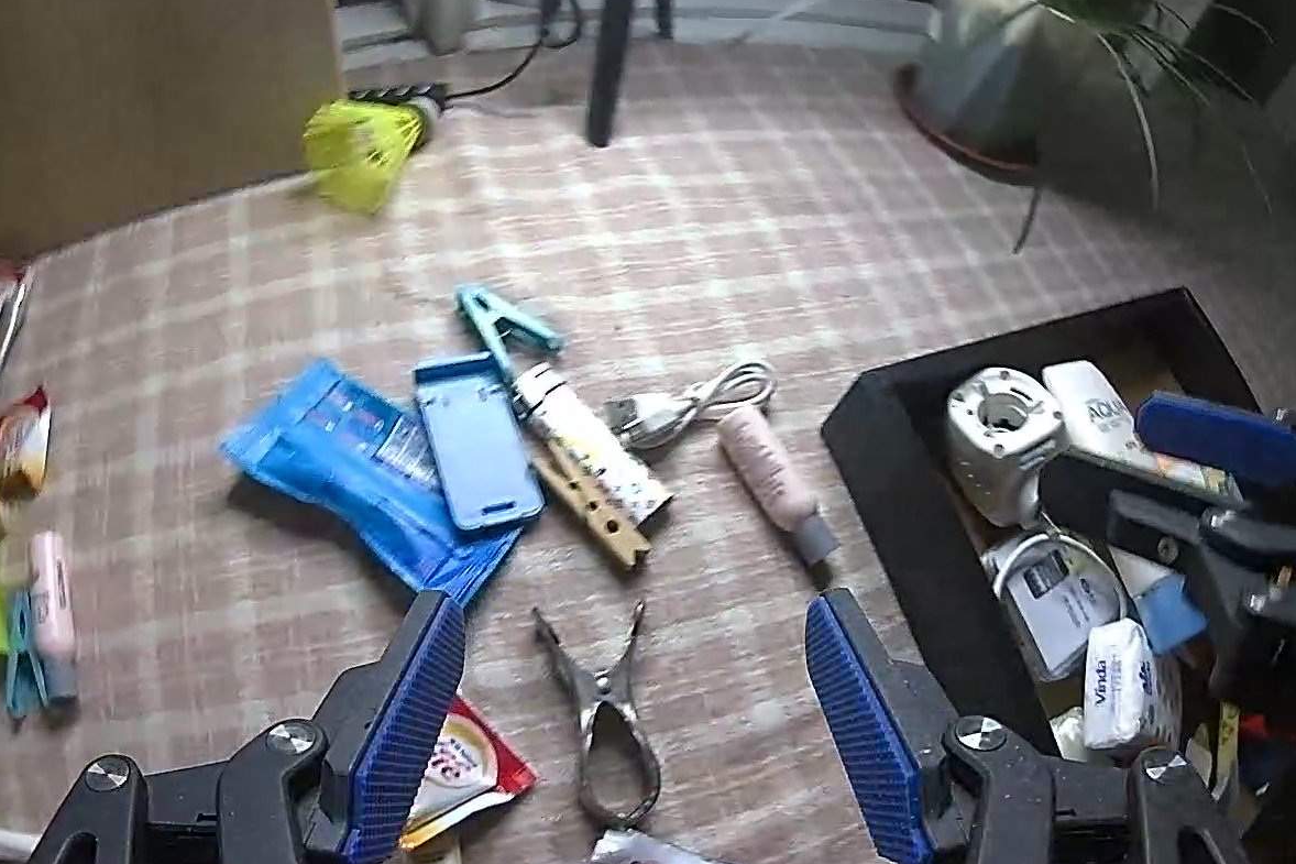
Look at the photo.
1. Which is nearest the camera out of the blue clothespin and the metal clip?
That would be the metal clip.
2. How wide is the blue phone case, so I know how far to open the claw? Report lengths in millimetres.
Approximately 37 mm.
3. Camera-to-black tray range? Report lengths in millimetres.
The black tray sits about 265 mm away.
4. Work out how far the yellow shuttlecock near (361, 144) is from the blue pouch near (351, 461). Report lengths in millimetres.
Just about 166 mm.
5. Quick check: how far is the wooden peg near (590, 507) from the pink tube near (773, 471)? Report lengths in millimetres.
Roughly 76 mm in a straight line.
